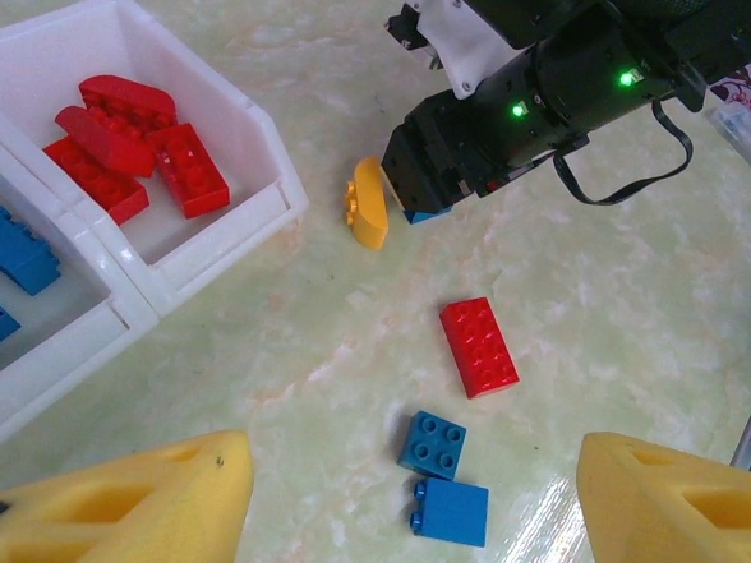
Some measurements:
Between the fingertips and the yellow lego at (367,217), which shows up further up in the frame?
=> The yellow lego at (367,217).
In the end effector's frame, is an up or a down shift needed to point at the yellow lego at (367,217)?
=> Down.
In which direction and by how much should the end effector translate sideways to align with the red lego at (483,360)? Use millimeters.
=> Right by 45 mm.
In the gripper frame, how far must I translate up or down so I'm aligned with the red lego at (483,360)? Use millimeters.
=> Down by 144 mm.
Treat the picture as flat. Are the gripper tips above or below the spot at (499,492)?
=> Above.
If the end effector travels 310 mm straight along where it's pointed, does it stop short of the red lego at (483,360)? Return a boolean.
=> False
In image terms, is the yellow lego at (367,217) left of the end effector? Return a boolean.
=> True
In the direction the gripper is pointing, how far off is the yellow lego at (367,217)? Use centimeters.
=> About 25.2 cm.
